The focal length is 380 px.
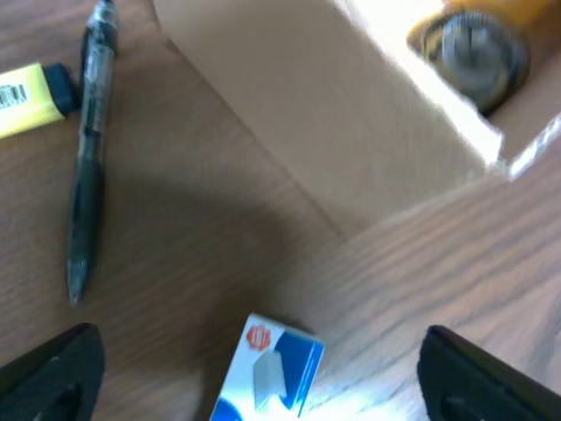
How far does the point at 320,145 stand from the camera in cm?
12.7

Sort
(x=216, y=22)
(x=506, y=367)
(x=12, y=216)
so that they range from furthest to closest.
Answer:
1. (x=12, y=216)
2. (x=216, y=22)
3. (x=506, y=367)

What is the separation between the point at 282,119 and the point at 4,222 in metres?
0.12

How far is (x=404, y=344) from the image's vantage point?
160 millimetres

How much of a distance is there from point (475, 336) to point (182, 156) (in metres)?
0.15

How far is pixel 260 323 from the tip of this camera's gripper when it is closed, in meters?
0.05

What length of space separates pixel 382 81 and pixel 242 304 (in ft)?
0.35

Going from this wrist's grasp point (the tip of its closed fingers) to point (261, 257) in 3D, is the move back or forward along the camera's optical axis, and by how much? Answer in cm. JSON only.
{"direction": "forward", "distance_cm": 6.7}

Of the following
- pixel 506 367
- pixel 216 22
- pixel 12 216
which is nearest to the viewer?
pixel 506 367

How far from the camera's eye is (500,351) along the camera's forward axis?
16.4 centimetres

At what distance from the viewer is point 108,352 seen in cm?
14.5

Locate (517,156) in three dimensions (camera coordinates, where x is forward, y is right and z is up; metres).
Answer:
(0.073, 0.044, 0.010)

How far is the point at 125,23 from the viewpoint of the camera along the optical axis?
18.1 cm

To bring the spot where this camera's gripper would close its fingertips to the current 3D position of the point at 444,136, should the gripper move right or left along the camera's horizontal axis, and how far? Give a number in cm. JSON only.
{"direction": "right", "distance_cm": 3.9}

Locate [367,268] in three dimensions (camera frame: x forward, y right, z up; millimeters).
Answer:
(166, 37, -25)

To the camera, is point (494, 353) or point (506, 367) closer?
point (506, 367)

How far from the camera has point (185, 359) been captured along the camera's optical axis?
0.15m

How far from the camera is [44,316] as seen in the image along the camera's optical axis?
5.72 inches

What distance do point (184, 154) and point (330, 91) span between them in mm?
89

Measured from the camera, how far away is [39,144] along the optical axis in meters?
0.16

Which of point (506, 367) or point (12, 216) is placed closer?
point (506, 367)

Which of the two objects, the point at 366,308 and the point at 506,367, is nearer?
the point at 506,367

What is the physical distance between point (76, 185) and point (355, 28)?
0.13 meters

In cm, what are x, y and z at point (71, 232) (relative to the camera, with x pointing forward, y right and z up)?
(14.7, -8.4, -0.9)

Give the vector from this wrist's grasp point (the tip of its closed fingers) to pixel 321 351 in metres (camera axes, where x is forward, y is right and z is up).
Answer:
(0.047, 0.022, -0.019)

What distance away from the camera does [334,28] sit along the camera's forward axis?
82 millimetres

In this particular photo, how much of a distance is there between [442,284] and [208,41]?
14.0 cm
